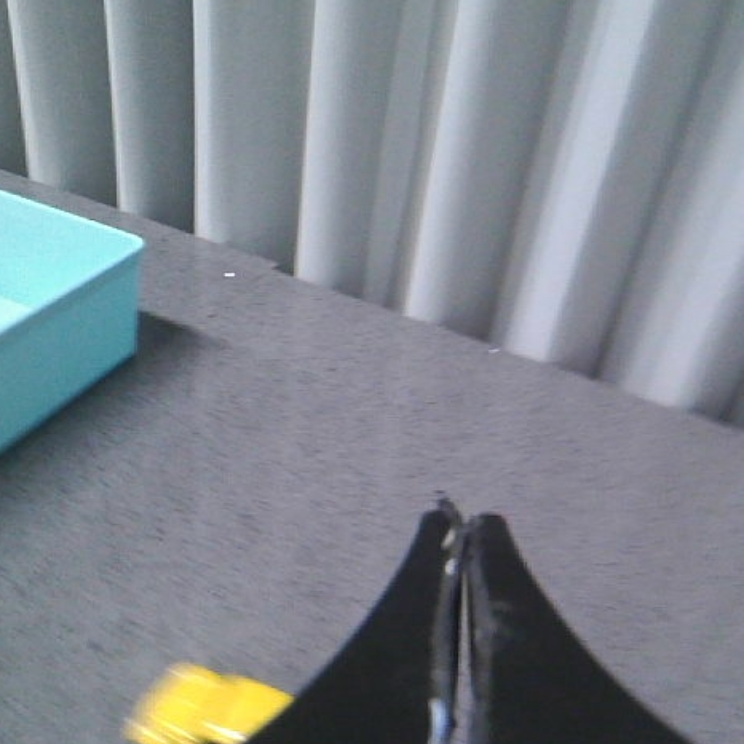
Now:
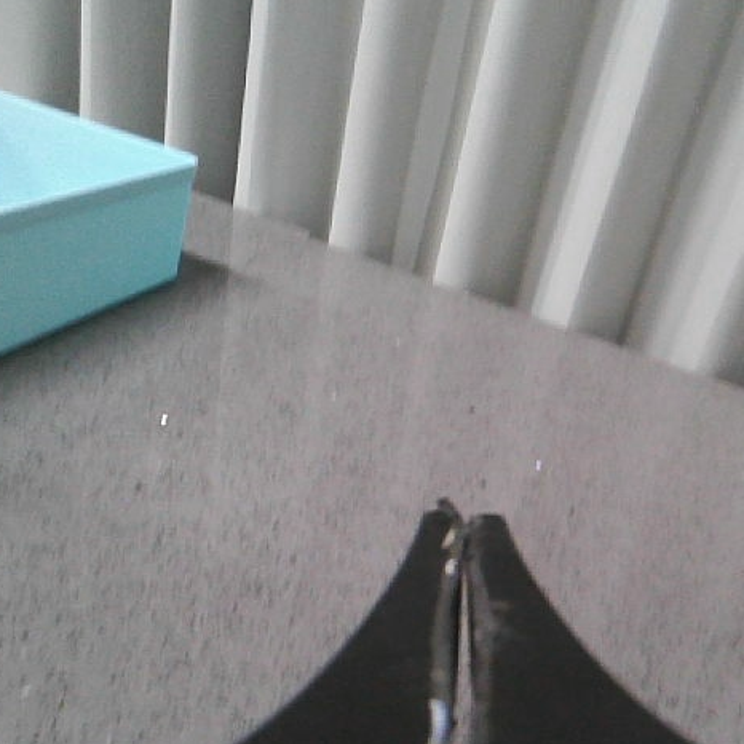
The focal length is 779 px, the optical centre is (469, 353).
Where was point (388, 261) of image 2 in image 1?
[360, 291]
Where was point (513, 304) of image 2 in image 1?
[487, 338]
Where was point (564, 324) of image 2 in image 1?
[539, 359]
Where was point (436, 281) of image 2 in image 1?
[409, 317]
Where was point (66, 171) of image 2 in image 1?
[10, 240]
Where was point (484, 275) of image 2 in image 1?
[458, 309]
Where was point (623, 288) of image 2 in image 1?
[600, 321]
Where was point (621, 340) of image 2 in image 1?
[597, 375]
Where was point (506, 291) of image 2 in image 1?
[481, 324]
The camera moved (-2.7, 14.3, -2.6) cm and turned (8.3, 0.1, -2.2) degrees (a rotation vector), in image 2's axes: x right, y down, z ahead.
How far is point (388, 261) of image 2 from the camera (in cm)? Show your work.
In image 1: (360, 291)
Lens distortion: small
Corrected for the turn = (360, 291) rotated by (-8.3, -0.1, 2.2) degrees = (359, 400)
Parallax in y = 400 − 261 = 139 px
Pixels from centre = 400 − 353 = 47 px
Depth = (focal length × move down − pixels from centre × move ahead) ÷ parallax = (779 × 14.3 − 47 × (-2.6)) ÷ 139 = (11139.7 − (-122.2)) ÷ 139 = 11261.9 ÷ 139 = 81.0 cm
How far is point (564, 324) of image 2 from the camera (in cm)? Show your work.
In image 1: (539, 359)
Lens distortion: small
Corrected for the turn = (539, 359) rotated by (-8.3, -0.1, 2.2) degrees = (536, 475)
Parallax in y = 475 − 324 = 151 px
Pixels from centre = 475 − 353 = 122 px
Depth = (focal length × move down − pixels from centre × move ahead) ÷ parallax = (779 × 14.3 − 122 × (-2.6)) ÷ 151 = (11139.7 − (-317.2)) ÷ 151 = 11456.9 ÷ 151 = 75.9 cm
